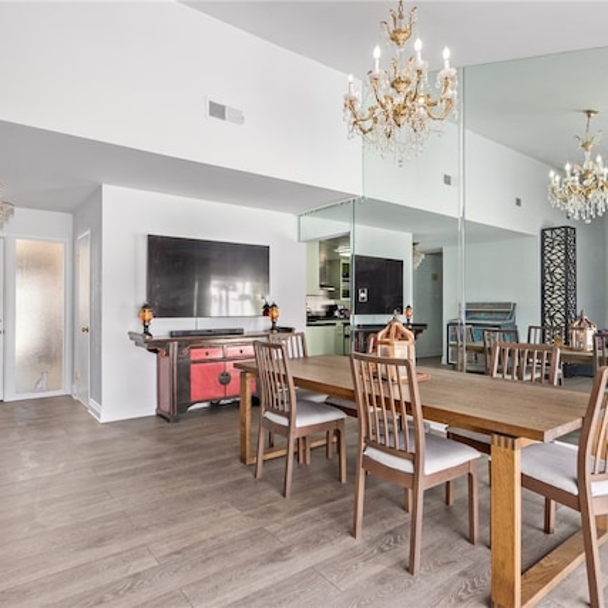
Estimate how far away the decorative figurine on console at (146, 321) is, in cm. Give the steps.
Endpoints: (146, 301), (146, 337)
Real size ~ 38.2 cm
Apparent size = 337 - 301 = 36 px
Focal length ~ 440 px
Depth = focal length * real size / apparent size = 440 * 38.2 / 36 = 466.9 cm
